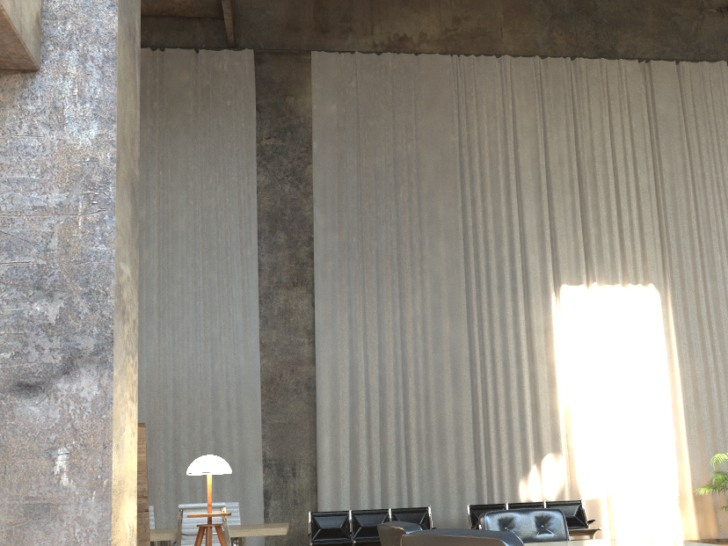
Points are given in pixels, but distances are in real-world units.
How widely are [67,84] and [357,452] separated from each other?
876cm

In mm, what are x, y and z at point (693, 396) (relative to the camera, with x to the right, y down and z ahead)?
(5616, 2098, 12851)

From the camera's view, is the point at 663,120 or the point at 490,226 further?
the point at 663,120

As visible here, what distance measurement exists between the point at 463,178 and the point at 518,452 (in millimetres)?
4774

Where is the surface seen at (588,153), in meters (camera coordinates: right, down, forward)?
(3.99, -2.10, 13.98)

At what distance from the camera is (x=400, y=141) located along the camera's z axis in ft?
44.9

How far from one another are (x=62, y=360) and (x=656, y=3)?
14335 mm

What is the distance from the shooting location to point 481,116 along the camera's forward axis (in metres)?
14.0

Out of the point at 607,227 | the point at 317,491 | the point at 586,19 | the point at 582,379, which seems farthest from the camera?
the point at 586,19

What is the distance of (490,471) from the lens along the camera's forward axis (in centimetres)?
1218

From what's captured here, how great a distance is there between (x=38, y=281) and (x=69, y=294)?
167mm

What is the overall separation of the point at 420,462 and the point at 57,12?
927 centimetres

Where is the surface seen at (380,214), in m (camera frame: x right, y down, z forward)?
(0.28, -0.96, 13.26)

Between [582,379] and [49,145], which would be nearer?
[49,145]

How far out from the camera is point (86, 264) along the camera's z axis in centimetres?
405

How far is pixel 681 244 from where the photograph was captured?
536 inches

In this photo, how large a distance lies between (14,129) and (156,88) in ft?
32.3

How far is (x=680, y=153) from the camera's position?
1412 cm

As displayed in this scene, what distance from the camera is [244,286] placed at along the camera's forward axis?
12.8 meters

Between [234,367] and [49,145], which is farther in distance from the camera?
[234,367]

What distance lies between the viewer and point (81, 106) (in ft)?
14.1

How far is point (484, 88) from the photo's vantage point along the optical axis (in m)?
14.1

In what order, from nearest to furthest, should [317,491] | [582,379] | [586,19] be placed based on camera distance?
1. [317,491]
2. [582,379]
3. [586,19]
